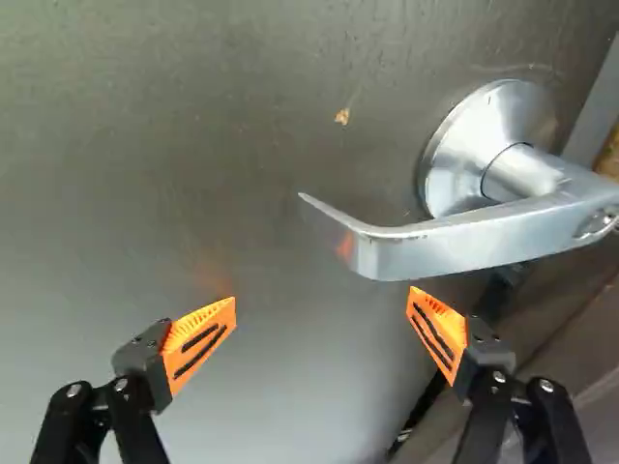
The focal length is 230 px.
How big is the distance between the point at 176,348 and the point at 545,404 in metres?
0.169

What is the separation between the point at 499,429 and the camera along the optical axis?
0.273 ft

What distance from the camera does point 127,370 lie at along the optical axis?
0.100 metres

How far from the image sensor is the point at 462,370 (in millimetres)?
115

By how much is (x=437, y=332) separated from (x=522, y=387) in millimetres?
43

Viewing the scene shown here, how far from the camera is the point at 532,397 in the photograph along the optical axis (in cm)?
9.7

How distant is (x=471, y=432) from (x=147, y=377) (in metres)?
0.135

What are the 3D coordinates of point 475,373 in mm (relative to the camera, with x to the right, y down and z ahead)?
(75, 63, 109)

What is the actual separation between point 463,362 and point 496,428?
0.032 m

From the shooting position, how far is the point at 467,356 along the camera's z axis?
0.368 feet

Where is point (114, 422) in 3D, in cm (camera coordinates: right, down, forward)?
(-7.8, 7.0, 8.6)

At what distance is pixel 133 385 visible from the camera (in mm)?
98

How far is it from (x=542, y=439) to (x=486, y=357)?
33 millimetres

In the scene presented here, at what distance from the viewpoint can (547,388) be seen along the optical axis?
9.7 centimetres

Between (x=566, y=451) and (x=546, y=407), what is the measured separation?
17mm

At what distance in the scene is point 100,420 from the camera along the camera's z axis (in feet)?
0.313

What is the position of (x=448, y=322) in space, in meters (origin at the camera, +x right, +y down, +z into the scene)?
(0.077, 0.048, 0.135)

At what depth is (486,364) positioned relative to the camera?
0.352 ft
